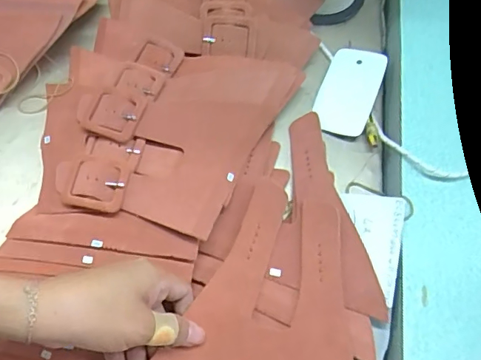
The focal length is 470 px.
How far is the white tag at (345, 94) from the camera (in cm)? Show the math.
Opposite edges: (366, 50), (334, 135)
Real size ≈ 9.1 cm
Apparent size = √((366 - 334)² + (135 - 50)²) = 91 px
Depth = focal length · real size / apparent size = 470 · 9.1 / 91 = 47.0 cm
